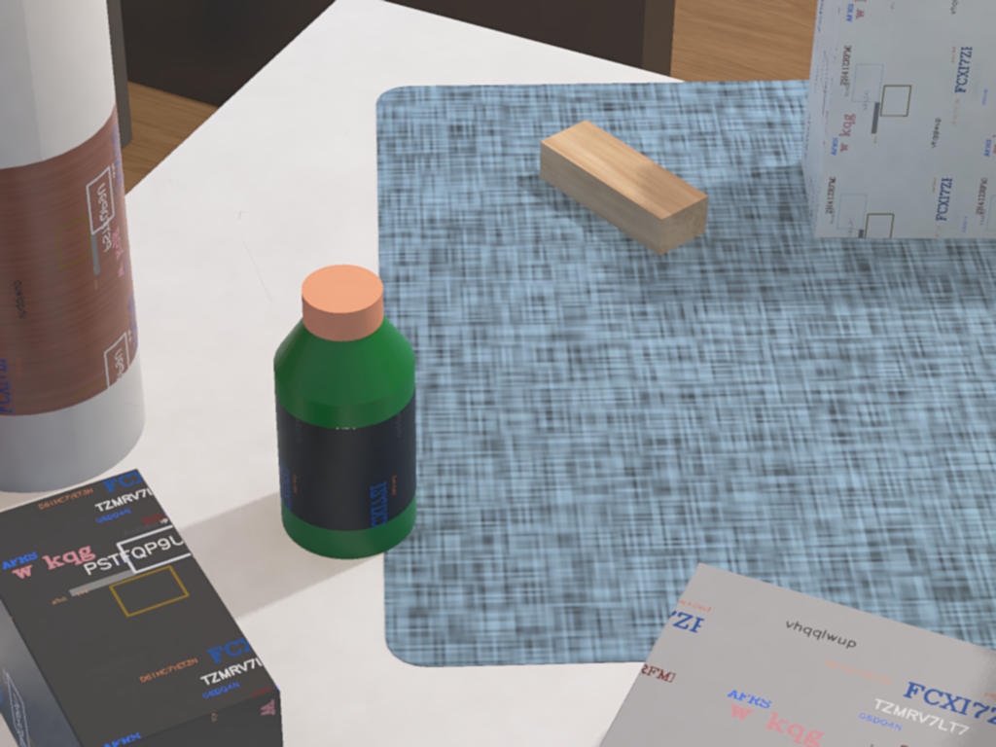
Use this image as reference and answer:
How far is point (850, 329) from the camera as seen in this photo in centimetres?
109.4

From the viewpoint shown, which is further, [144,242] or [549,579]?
[144,242]

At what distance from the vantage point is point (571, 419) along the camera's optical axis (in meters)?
1.044

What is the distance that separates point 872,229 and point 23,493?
402mm

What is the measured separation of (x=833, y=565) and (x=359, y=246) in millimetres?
284

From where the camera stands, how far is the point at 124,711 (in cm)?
80.2

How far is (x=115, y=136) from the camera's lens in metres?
0.947

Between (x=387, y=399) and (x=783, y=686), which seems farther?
(x=387, y=399)

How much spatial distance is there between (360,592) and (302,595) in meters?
0.022

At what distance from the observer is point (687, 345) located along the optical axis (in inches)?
42.66

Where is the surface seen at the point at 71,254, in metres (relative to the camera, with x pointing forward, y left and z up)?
(0.943, 0.160, 0.045)

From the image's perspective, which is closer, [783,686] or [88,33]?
[783,686]

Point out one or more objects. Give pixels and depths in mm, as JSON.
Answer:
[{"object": "bottle", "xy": [345, 419], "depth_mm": 931}]

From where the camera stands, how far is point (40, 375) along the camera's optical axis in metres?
0.969

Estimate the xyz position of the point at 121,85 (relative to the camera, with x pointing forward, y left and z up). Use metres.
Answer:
(2.458, 0.368, 0.281)

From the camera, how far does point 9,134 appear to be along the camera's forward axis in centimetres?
90.0

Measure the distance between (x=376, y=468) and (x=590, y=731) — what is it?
0.426 feet

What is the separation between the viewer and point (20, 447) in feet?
3.246
